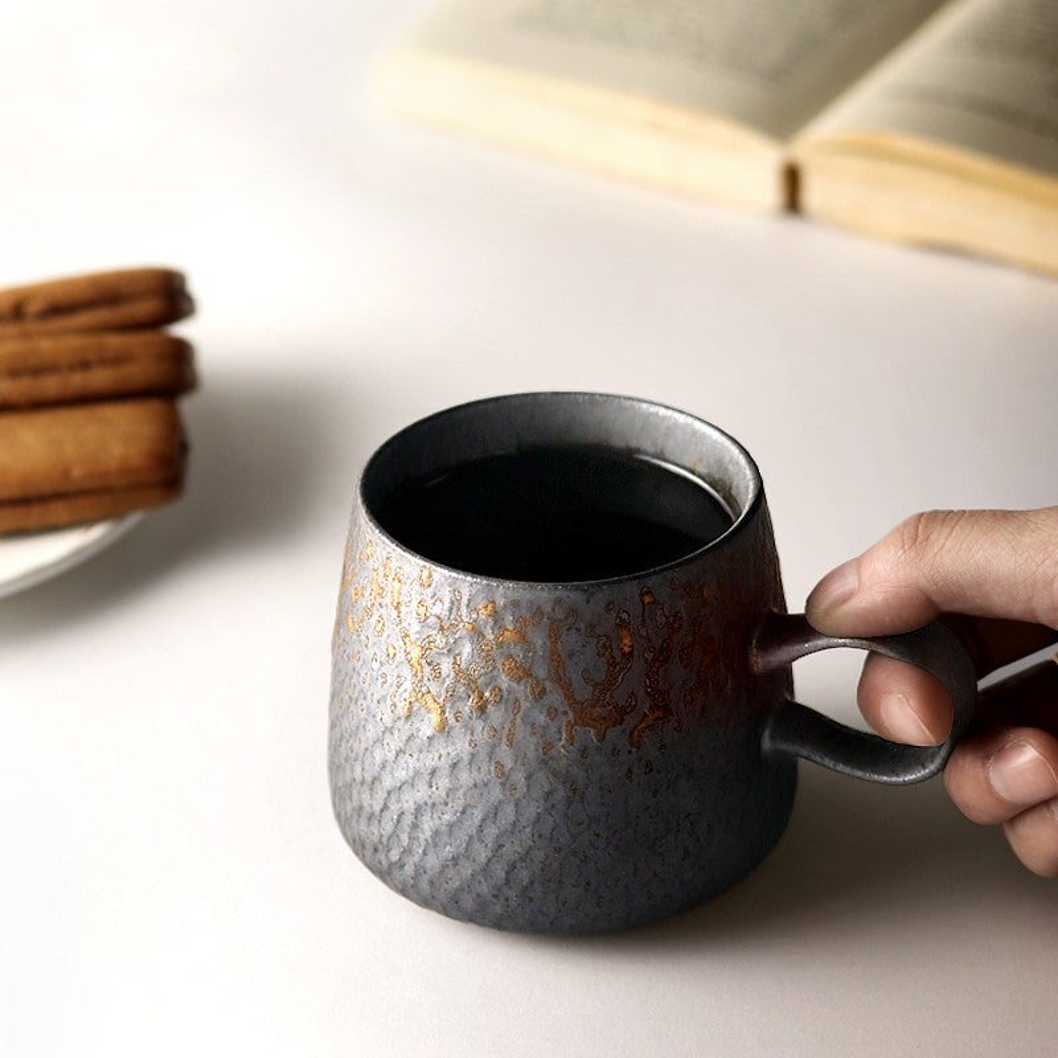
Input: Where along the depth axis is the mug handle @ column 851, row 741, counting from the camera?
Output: It's 44.7 cm away.
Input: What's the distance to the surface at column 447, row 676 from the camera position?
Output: I'd say 41.9 cm.
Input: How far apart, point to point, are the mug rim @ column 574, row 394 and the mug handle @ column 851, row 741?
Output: They're about 8.8 cm apart.
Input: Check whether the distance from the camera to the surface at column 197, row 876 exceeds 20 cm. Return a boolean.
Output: true
